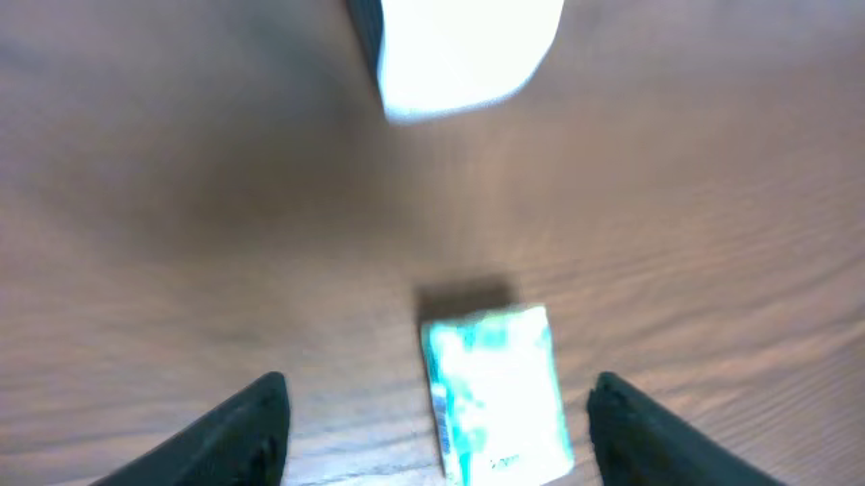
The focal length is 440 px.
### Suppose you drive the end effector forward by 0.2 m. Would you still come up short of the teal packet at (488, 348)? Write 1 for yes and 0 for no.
0

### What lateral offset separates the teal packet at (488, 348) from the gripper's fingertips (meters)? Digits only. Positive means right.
0.023

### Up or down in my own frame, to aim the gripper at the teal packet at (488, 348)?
down

